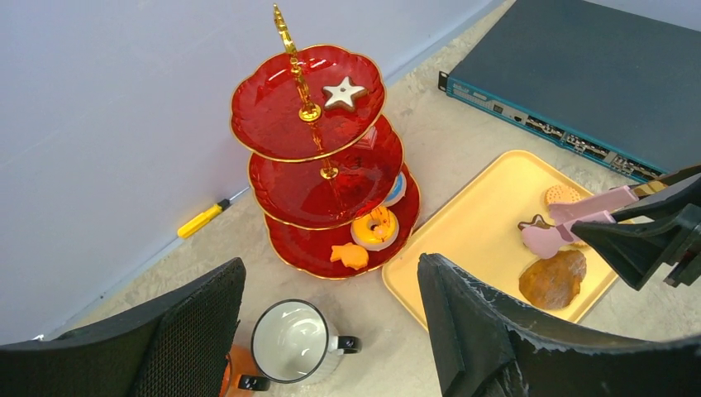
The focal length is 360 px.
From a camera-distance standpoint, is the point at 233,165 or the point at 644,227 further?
the point at 233,165

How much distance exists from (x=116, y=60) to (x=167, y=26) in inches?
2.68

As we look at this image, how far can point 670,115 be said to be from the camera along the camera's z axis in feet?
1.66

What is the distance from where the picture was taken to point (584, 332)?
67 millimetres

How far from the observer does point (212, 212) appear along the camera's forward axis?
0.60m

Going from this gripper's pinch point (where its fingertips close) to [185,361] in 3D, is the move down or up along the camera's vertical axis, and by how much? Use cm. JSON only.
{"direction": "down", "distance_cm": 1.7}

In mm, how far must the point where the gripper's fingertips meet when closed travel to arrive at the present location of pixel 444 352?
56

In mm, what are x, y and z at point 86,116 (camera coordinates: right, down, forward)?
(-315, -100, 411)

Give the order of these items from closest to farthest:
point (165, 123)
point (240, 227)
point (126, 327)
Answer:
point (126, 327)
point (165, 123)
point (240, 227)

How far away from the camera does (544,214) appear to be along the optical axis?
50.9 cm

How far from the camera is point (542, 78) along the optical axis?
57.4cm

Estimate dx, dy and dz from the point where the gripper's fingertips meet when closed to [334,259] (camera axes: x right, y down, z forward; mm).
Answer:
(-23, 57, 359)

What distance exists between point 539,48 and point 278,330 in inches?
24.05

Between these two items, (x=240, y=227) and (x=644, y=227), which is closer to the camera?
(x=644, y=227)

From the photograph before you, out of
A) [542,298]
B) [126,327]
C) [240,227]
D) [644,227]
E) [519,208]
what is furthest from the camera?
[240,227]

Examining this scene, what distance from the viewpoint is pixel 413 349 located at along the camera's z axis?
0.45 metres

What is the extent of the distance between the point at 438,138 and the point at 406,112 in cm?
8.1

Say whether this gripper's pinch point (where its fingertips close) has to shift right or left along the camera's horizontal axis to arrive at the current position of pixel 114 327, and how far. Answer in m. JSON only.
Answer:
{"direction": "left", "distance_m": 0.046}

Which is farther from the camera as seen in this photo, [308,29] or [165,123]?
[308,29]

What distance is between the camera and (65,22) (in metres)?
0.35

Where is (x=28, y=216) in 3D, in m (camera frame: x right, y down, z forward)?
(-0.405, 0.018, 0.435)

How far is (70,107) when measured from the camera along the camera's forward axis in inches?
15.54

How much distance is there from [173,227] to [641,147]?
2.352ft

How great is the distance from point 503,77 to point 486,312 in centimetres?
59.6

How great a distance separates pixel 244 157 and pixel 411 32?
387 mm

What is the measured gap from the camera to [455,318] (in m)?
0.10

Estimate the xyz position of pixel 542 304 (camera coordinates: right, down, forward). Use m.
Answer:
(0.235, 0.129, 0.444)
